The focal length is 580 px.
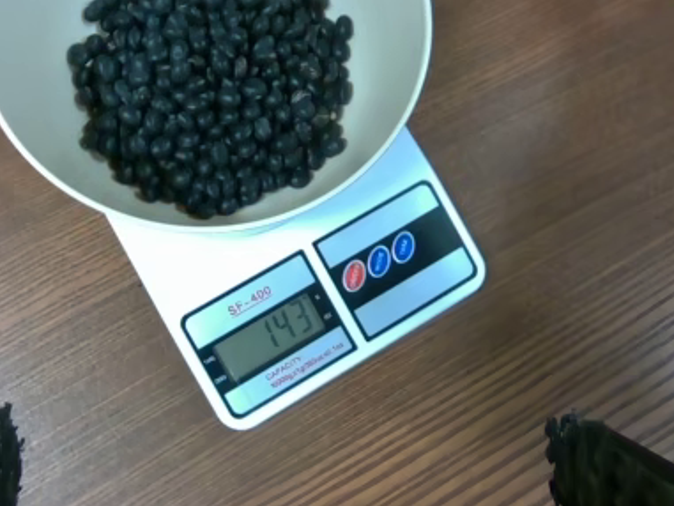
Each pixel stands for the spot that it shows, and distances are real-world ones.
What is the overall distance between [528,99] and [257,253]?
0.595 feet

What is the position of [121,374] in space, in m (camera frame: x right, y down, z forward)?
(-0.108, 0.060, 0.281)

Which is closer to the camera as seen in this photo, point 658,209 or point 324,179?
point 324,179

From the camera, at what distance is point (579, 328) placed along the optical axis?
12.54 inches

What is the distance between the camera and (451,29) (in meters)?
0.333

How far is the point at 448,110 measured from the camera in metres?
0.326

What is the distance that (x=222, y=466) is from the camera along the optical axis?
0.282 meters

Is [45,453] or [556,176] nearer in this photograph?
[45,453]

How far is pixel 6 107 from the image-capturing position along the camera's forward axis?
0.643ft

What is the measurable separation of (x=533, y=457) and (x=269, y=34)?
0.817ft

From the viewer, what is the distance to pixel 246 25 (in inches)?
10.28

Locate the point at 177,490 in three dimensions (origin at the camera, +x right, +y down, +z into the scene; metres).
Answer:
(-0.078, 0.116, 0.277)

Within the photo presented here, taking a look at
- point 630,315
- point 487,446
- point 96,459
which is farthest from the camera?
point 630,315

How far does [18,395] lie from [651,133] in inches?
14.66

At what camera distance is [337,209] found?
0.284 meters

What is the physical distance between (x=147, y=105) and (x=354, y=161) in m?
0.095

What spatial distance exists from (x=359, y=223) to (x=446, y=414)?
10.9 cm

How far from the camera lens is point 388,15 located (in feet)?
0.801

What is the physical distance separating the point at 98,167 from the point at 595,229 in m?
0.262

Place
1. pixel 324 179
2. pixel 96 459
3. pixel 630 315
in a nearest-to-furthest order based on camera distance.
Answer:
pixel 324 179, pixel 96 459, pixel 630 315

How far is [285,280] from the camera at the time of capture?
0.277 m

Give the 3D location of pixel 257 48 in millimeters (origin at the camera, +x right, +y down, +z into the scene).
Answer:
(-37, -93, 258)
